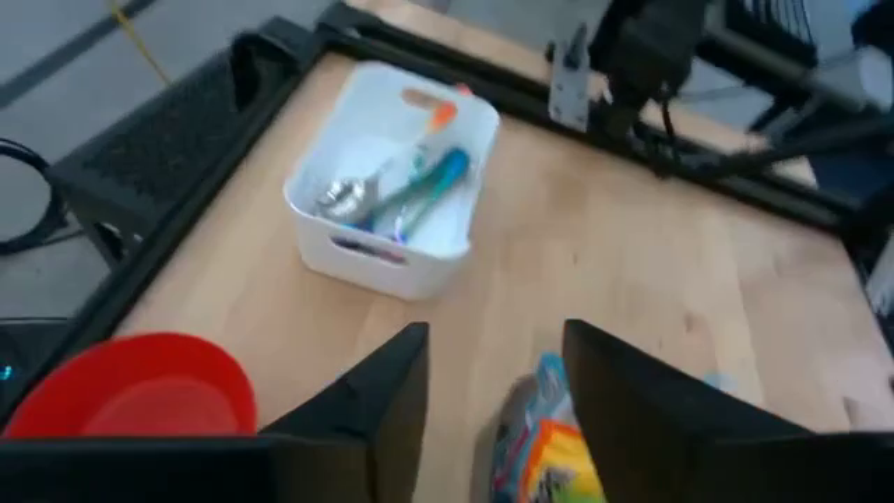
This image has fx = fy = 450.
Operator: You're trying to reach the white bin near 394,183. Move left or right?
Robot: left
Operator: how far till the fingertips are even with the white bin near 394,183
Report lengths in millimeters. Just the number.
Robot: 336
